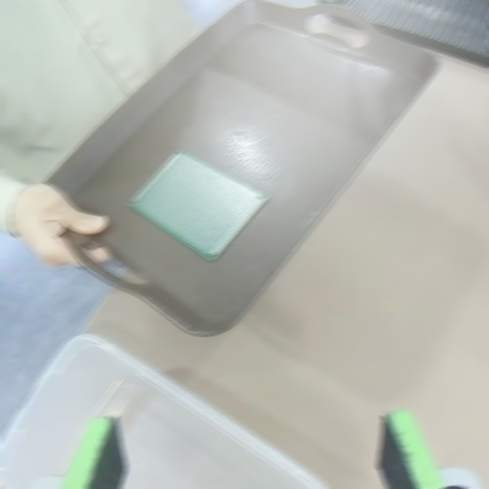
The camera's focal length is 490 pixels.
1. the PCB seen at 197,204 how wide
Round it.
0.08 metres
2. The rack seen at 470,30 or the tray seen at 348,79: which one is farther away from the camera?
the rack
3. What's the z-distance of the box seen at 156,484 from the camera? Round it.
0.52 metres
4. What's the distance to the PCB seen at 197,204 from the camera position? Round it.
0.47 metres
